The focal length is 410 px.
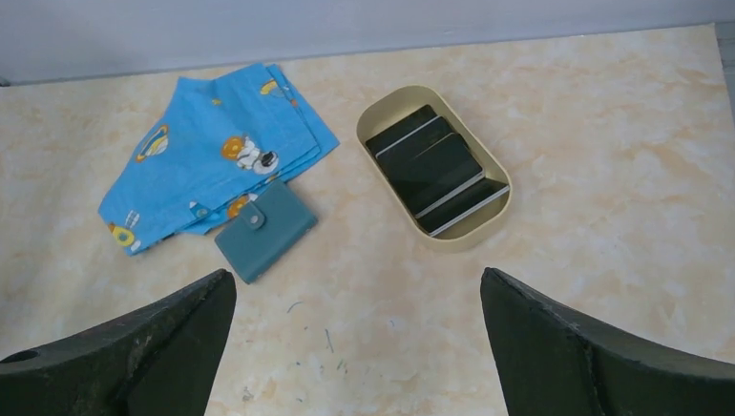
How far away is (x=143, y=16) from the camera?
56.7 cm

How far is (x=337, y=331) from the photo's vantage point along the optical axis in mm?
412

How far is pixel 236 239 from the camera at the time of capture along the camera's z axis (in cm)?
46.4

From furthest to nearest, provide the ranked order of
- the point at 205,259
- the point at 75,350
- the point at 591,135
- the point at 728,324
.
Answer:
the point at 205,259 > the point at 591,135 > the point at 728,324 > the point at 75,350

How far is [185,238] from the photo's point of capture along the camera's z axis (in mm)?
510

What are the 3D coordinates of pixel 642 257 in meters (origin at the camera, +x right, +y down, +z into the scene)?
(0.248, 0.044, 0.366)

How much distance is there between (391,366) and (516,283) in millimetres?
291

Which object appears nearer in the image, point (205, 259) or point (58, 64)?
point (205, 259)

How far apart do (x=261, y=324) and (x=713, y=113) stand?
0.505 metres

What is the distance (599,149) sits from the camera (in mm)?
418

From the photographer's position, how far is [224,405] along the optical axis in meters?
0.411

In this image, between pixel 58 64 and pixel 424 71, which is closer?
pixel 424 71

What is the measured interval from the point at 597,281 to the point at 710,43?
294mm

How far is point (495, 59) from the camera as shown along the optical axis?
49.8cm

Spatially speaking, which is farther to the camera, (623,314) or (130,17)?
(130,17)

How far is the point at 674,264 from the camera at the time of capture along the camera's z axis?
1.170 feet

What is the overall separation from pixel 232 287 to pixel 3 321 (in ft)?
1.953

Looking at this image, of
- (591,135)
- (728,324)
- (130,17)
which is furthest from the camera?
(130,17)

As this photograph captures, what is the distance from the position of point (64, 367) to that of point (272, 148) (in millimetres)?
475

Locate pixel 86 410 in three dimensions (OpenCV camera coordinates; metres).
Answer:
(-0.048, 0.034, 0.068)

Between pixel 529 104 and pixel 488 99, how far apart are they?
1.79 inches

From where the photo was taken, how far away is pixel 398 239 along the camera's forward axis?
0.435 metres

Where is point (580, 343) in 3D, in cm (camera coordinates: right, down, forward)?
(4.3, 2.7, 8.2)
